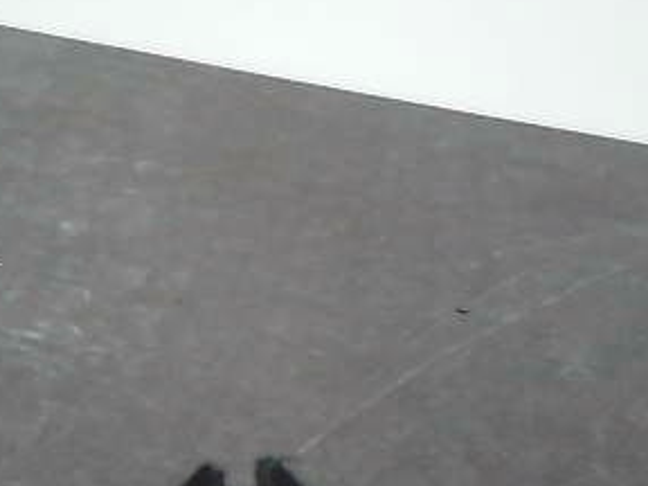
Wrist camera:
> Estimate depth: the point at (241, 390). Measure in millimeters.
~387 mm
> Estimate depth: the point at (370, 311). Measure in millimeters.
~461 mm
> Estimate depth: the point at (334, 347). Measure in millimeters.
~427 mm
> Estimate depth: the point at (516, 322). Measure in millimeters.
~477 mm
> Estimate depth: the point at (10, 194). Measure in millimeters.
~491 mm
